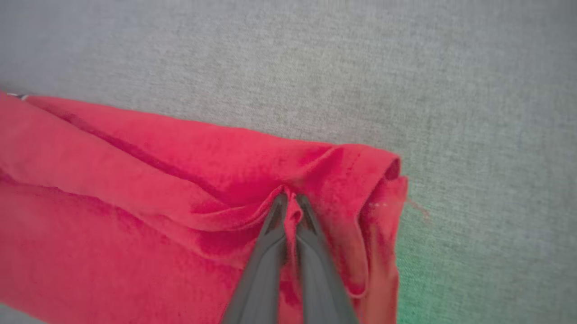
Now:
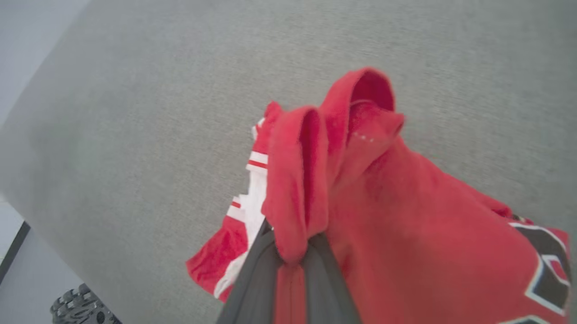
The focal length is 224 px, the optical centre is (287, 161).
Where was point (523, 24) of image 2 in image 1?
out of view
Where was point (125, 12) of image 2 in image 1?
out of view
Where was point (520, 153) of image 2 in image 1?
[374, 81]
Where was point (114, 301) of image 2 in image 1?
out of view
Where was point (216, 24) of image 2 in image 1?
out of view
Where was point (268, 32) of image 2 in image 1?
out of view
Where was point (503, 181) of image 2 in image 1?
[352, 121]
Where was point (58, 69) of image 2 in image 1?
out of view
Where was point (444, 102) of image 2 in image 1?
[280, 28]
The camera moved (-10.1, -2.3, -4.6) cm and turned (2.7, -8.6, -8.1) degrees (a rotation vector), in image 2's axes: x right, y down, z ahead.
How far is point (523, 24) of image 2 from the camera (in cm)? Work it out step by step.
Same point in image 1: out of view, so can't triangulate
Depth ~ 19.3 cm
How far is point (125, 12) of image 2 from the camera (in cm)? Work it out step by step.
Same point in image 1: out of view, so can't triangulate
Depth ~ 37.2 cm
